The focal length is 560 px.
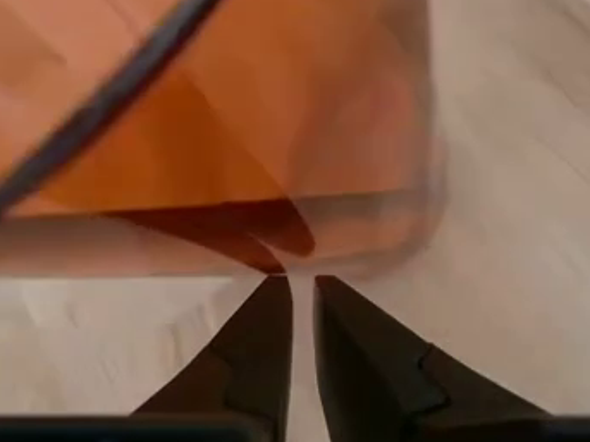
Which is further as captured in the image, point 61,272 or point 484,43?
point 61,272

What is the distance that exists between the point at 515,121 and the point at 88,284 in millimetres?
171

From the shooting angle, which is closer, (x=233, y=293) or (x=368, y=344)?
(x=368, y=344)

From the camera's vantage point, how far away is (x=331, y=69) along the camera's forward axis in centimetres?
20.3

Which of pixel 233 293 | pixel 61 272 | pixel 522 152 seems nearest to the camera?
pixel 522 152

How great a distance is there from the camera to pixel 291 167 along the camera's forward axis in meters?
0.20

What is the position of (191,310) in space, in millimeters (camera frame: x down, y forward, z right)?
(33, 206, -39)

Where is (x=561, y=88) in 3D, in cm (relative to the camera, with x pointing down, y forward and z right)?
(-4.1, 17.5, 8.2)

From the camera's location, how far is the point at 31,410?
224 mm

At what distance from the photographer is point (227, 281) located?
20.3cm

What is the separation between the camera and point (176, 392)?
0.06m

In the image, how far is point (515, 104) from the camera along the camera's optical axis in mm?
180

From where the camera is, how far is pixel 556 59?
6.99 inches

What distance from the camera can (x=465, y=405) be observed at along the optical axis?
0.205 feet

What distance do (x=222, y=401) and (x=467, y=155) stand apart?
0.467 feet

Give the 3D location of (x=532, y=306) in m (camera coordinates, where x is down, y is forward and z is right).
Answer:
(0.025, 0.167, 0.069)

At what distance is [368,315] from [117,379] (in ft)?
0.51

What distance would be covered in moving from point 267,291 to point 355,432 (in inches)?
1.06

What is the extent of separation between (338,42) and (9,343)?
18.6cm

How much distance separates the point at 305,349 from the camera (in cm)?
18.7

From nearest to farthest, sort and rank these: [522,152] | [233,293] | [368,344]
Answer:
[368,344] < [522,152] < [233,293]

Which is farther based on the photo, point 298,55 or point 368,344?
point 298,55

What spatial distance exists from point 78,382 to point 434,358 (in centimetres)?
18.4
